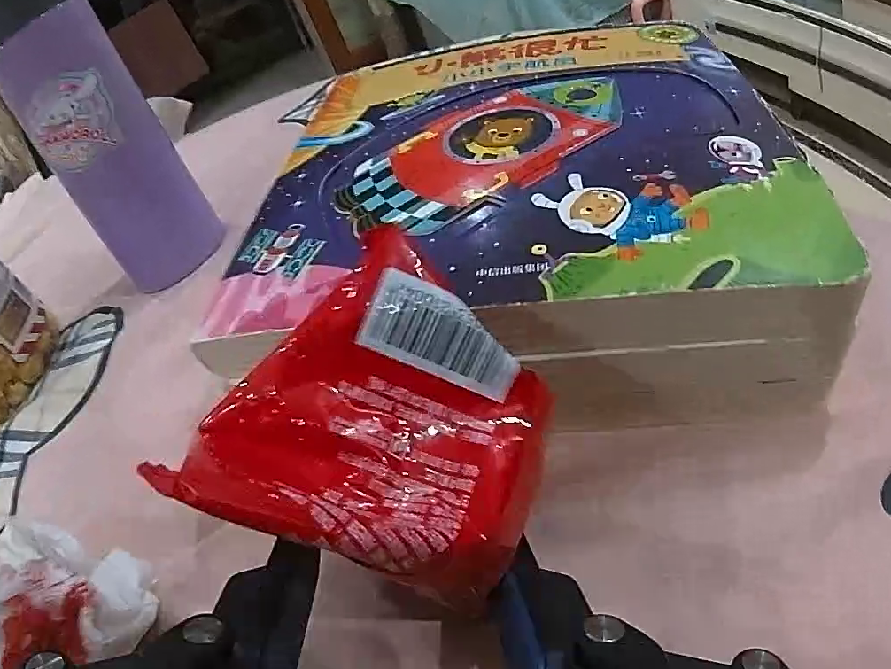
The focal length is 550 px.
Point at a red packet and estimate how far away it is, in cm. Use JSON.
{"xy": [383, 439], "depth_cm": 9.0}
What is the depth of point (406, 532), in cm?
8.4
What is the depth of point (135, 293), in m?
0.28
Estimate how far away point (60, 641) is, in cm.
10.5
